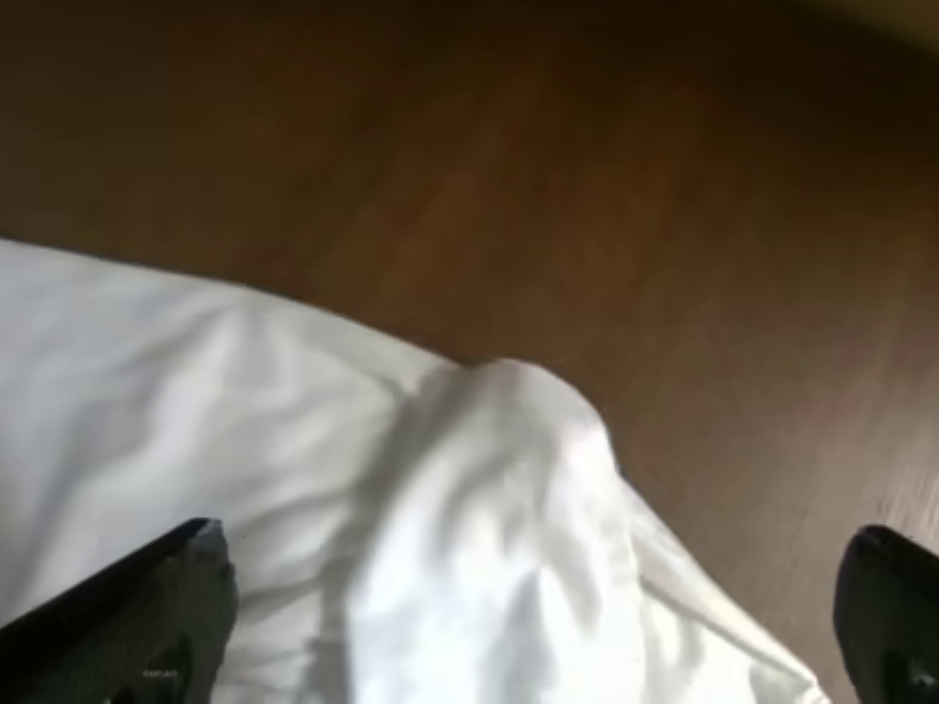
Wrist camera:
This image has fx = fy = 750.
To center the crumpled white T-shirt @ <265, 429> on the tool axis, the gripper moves 9.0 cm left and 7.5 cm down.
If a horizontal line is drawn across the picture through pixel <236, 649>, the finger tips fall above it.
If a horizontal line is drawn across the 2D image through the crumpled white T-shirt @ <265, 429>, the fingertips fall below it.
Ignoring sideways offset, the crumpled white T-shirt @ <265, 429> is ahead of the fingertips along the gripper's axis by 13.3 cm.
